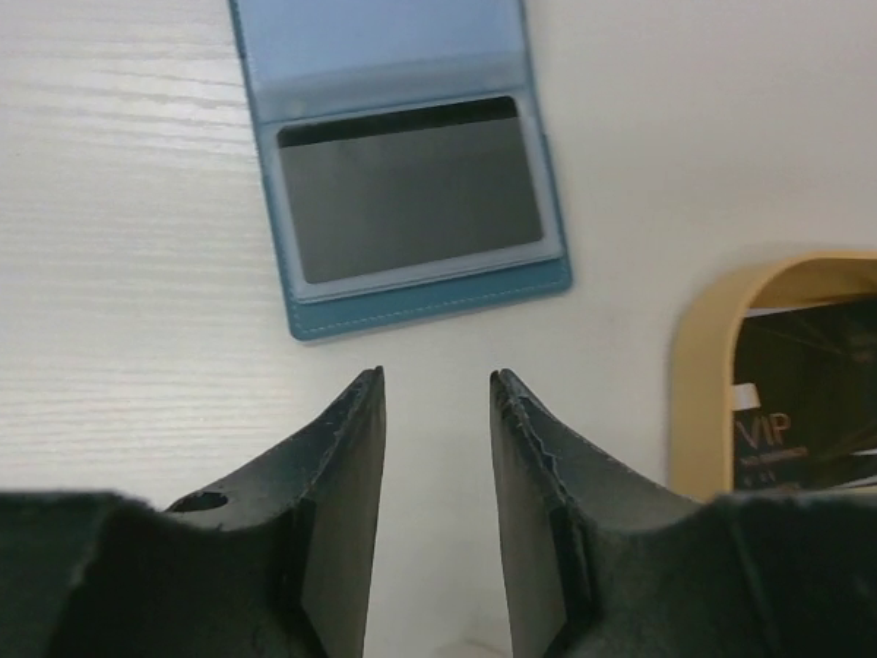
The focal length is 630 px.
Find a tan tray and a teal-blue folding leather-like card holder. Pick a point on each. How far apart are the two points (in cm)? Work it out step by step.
Tan tray: at (826, 277), depth ≈ 22.6 cm
Teal-blue folding leather-like card holder: at (379, 37), depth ≈ 21.7 cm
Difference in the image plane ≈ 18.0 cm
Depth difference = 22.6 - 21.7 = 0.9 cm
Total distance = sqrt(difference in the image plane^2 + depth difference^2) = sqrt(18.0^2 + 0.9^2) = 18.0 cm
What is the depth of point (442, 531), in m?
0.23
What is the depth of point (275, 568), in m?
0.06
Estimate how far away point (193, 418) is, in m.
0.22
